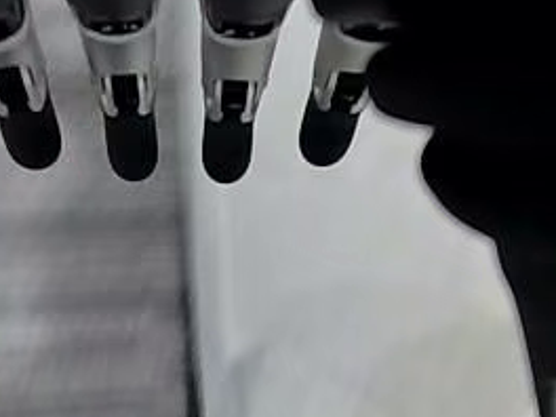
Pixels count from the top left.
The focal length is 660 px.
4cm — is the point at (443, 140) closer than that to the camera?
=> no
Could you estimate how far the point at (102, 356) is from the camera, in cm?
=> Depth: 55.9cm.
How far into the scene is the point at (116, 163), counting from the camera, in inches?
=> It's 7.9in away.
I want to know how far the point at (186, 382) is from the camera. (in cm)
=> 57.8cm, roughly.
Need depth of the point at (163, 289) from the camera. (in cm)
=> I'd say 58.7cm.
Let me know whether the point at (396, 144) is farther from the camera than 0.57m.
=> no
